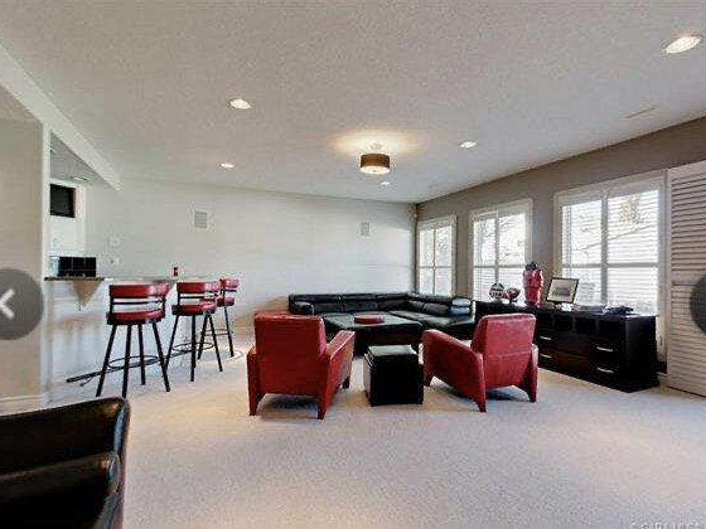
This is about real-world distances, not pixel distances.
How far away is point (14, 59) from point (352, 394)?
3.66 m

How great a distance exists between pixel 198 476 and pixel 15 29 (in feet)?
9.62

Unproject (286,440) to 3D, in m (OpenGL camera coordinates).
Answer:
(-0.46, -1.23, -2.56)

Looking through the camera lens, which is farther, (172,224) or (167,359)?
(172,224)

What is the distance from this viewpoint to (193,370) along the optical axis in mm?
3962

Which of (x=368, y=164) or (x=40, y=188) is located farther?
(x=368, y=164)

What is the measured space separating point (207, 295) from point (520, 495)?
4.54 m

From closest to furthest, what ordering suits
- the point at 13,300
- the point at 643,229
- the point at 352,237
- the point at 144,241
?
the point at 13,300 → the point at 643,229 → the point at 144,241 → the point at 352,237

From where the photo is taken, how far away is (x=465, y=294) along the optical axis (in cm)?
658

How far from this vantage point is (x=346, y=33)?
7.40ft

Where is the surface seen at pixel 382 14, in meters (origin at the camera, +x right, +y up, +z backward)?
(0.17, 1.43, -2.08)

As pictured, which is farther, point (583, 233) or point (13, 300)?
point (583, 233)

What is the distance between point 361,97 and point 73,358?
3561 millimetres

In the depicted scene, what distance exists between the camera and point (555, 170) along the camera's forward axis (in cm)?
489

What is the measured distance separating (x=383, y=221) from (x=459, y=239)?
5.67ft

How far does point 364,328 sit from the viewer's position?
4.85 metres

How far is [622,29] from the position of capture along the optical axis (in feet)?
7.12

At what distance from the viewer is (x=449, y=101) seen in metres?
3.14

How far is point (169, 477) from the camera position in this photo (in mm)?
2120

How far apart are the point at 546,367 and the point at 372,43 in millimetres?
3997

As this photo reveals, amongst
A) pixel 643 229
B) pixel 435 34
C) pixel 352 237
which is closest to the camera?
pixel 435 34

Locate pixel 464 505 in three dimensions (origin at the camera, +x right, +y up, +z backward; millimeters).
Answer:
(570, -1229, -1845)

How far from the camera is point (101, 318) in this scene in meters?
3.79
